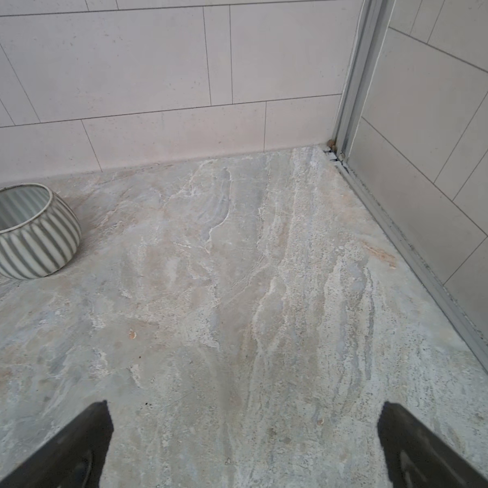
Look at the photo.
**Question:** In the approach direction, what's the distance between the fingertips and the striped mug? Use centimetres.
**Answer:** Estimated 20.5 centimeters.

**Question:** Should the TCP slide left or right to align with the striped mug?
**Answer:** Left, as far as I can tell.

